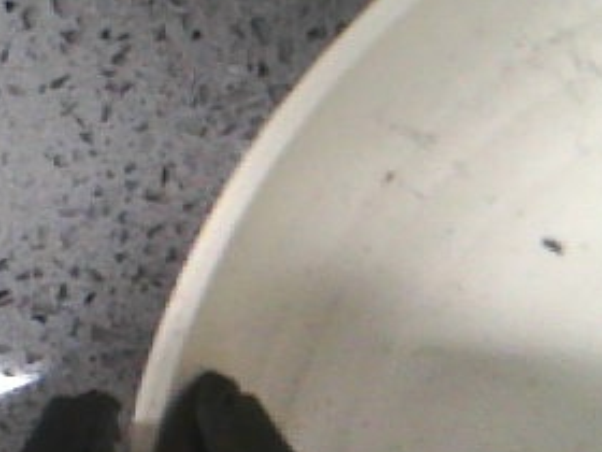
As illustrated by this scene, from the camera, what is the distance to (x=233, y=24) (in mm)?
137

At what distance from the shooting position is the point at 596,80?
13.7 centimetres

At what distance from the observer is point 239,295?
0.131 metres

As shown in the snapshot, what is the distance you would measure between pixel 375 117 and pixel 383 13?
12 mm

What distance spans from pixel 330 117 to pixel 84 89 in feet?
0.109

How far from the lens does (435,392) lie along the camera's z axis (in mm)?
142

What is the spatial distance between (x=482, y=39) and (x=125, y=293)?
0.180 feet

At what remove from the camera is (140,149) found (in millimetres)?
137

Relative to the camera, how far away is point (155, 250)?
0.138 m

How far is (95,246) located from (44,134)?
1.6 cm

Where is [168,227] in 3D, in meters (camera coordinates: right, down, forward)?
(-0.017, 0.000, 0.138)

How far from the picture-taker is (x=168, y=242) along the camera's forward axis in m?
0.138

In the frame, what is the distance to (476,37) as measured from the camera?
0.131 meters

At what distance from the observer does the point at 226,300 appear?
130 mm

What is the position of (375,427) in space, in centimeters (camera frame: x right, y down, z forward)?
(1.0, 2.6, 14.2)

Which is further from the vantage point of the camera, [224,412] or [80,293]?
[80,293]

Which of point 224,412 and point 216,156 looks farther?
point 216,156

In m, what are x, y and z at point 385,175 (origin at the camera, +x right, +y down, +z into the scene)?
(0.010, -0.006, 0.134)

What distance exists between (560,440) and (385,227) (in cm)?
3.6
